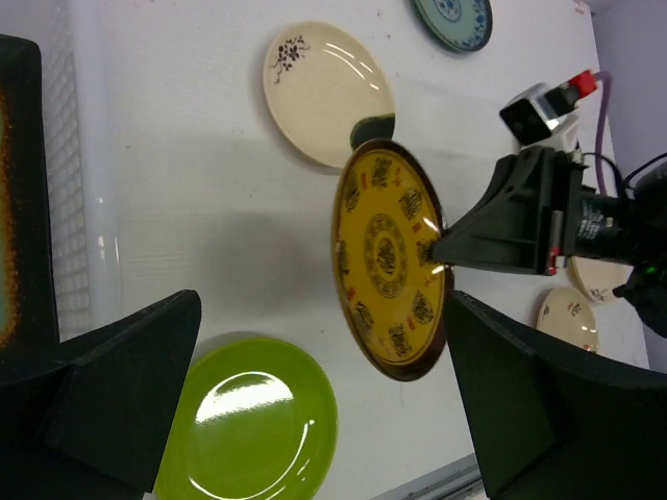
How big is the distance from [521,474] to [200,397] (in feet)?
0.852

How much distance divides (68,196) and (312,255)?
0.661 ft

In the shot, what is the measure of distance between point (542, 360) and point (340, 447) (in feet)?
1.068

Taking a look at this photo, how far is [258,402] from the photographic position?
12.88 inches

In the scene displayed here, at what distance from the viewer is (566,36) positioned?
2.225 feet

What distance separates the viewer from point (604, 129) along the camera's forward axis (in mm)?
719

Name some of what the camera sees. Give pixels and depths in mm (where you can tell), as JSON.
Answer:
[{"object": "cream plate", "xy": [324, 89], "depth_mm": 403}, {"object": "plastic bin", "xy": [78, 188], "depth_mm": 204}, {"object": "brown-yellow patterned plate", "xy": [391, 260]}, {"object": "lime green plate", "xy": [250, 422], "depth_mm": 321}]

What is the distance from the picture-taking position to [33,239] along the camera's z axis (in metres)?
0.229

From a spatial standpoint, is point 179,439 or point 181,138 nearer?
point 179,439

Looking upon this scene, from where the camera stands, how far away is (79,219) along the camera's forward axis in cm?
20.4

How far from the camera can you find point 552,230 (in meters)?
0.294

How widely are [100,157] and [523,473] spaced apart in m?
0.215

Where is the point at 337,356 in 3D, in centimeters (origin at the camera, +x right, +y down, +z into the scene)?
(0.1, 9.3, 37.6)

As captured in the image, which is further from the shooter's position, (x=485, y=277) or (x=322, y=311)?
(x=485, y=277)

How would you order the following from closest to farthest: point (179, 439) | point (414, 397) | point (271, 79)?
point (179, 439), point (271, 79), point (414, 397)

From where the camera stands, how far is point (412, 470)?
40.6 centimetres

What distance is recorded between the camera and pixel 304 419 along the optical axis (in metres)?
0.345

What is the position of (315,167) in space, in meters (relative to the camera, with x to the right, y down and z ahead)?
(-0.020, -0.084, 0.387)
